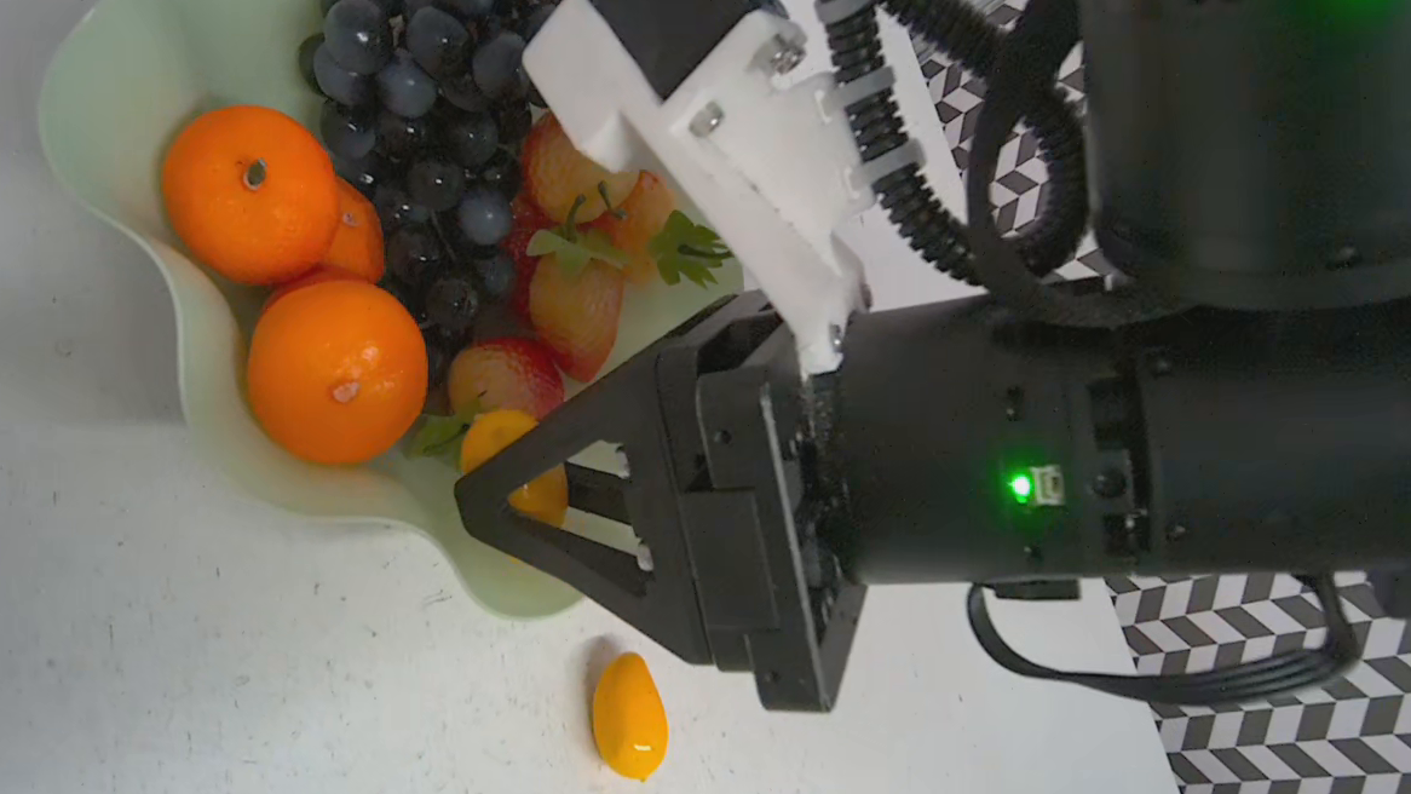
The fruit bowl at pixel 206,13 is the target; the vertical direction the orange fruit at pixel 335,341 needs to travel in the image is up.
The strawberry at pixel 553,185, when compared with the fruit bowl at pixel 206,13 in the photo, sits on the right.
For the orange fruit at pixel 335,341 versus the strawberry at pixel 553,185 in the camera frame, the vertical direction is down.
For the strawberry at pixel 553,185 to get to the orange fruit at pixel 335,341, it must be dragged across the image to the left.
